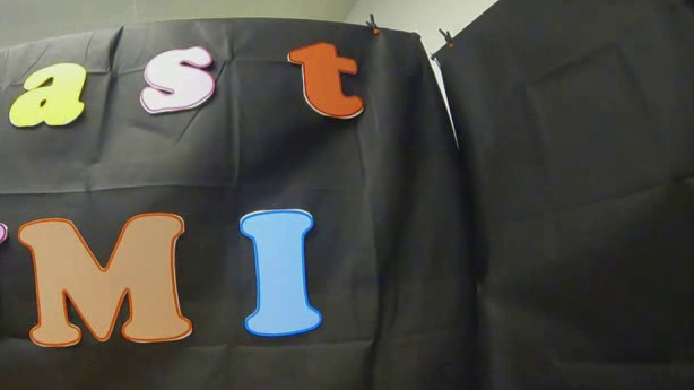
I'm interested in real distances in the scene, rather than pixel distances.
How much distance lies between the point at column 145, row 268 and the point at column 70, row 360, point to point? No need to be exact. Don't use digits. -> Two hundred sixty-four millimetres
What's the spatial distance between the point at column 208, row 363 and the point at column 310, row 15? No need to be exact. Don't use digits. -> Two thousand two hundred forty-seven millimetres
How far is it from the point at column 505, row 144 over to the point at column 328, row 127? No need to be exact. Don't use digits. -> Four hundred six millimetres
